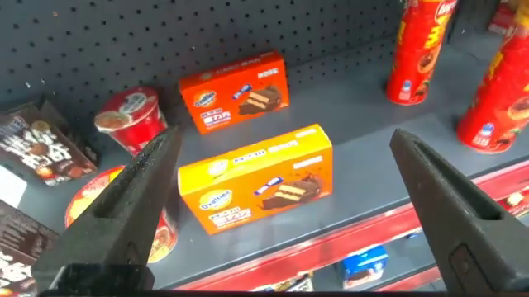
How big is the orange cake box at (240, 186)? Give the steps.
Actual size: about 17.1 cm
Edges: (187, 203), (331, 157)
Size in pixels = sqrt((331 - 187)^2 + (203 - 157)^2) = 151 px
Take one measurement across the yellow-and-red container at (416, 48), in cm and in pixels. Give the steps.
Actual size: about 6.4 cm
Edges: (396, 42), (438, 55)
Size in pixels = sqrt((438 - 396)^2 + (55 - 42)^2) = 44 px
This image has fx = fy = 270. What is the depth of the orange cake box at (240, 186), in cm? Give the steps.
Distance from the camera = focal length * actual size / size in pixels = 270 * 17.1 / 151 = 30.6 cm
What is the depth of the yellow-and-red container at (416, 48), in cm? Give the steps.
Distance from the camera = focal length * actual size / size in pixels = 270 * 6.4 / 44 = 39.3 cm
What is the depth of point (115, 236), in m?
0.07
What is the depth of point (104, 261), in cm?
6.4
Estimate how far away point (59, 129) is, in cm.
40.6
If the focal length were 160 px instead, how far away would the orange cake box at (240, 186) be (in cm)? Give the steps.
Distance from the camera = focal length * actual size / size in pixels = 160 * 17.1 / 151 = 18.1 cm
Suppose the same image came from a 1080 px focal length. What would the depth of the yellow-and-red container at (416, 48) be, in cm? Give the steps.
Distance from the camera = focal length * actual size / size in pixels = 1080 * 6.4 / 44 = 157.1 cm
